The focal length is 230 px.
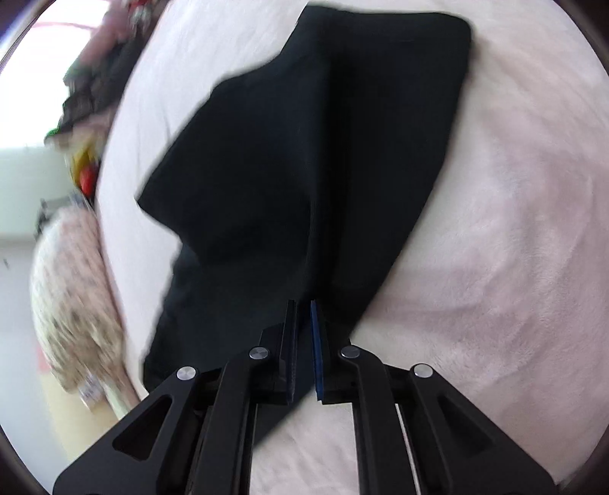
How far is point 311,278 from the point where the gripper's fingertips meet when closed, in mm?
21

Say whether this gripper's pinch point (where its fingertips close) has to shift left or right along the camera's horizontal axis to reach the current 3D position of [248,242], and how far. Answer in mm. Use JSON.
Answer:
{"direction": "left", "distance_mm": 41}

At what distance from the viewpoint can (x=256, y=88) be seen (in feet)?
0.44

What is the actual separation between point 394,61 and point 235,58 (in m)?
0.17

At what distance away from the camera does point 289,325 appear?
0.10 m

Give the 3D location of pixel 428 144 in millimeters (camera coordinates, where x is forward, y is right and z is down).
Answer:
(95, 61, -51)

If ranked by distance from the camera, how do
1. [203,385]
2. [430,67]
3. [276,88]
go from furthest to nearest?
[276,88] → [430,67] → [203,385]

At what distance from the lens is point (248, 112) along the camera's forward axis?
0.460 ft

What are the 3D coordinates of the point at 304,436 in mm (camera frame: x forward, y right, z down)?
(148, 1, 155)

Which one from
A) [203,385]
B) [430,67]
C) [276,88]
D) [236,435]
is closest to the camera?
[236,435]

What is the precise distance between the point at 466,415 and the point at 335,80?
0.16m

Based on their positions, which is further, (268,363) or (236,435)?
(268,363)

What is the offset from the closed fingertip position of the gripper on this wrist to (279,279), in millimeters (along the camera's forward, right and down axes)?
(25, -17, -16)

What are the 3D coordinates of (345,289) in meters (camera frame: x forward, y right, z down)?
(0.120, 0.022, 0.022)

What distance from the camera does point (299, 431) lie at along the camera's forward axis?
0.492 feet

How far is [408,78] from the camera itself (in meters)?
0.09

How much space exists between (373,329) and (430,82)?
5.45 inches

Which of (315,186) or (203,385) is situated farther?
(315,186)

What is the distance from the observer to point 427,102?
92 millimetres

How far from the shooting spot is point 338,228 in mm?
121

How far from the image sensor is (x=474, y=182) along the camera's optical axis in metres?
0.08

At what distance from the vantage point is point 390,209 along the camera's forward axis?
4.19 inches

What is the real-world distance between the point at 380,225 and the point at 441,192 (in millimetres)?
35

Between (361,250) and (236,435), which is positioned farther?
(361,250)

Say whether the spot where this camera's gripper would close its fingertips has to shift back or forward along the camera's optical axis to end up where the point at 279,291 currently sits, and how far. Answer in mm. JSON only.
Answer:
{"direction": "forward", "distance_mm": 24}

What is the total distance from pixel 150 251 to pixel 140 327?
0.21 meters

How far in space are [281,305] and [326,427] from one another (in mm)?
100
